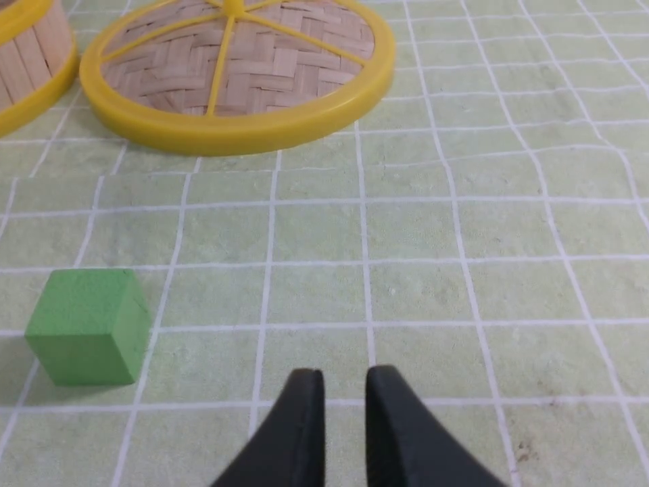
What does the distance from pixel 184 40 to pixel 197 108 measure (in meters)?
0.06

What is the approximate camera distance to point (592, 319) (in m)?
0.25

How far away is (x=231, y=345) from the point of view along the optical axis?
0.25 meters

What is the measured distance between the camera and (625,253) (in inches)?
10.88

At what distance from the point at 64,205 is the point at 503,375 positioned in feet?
0.75

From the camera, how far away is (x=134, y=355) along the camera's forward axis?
0.781 ft

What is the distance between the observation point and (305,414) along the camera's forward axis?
0.287 feet

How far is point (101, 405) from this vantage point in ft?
0.76

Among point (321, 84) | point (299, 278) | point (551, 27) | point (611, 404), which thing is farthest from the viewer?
point (551, 27)

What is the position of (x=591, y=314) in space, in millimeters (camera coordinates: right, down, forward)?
(108, 29, 253)

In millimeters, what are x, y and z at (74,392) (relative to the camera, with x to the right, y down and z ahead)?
(-98, 59, 237)

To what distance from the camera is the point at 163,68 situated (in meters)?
0.36

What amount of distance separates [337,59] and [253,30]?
0.05 m

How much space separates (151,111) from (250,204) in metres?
0.09

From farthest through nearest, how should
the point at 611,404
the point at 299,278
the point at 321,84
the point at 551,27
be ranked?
the point at 551,27
the point at 321,84
the point at 299,278
the point at 611,404

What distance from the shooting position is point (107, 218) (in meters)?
0.31

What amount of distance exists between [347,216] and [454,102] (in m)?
0.12

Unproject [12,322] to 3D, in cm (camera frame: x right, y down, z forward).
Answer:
(-13.6, 3.4, 26.4)

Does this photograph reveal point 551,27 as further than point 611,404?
Yes

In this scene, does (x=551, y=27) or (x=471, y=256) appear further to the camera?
(x=551, y=27)

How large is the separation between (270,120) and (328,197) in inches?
2.24

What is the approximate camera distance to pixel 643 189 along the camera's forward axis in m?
0.31

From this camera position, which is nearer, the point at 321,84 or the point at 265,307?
the point at 265,307
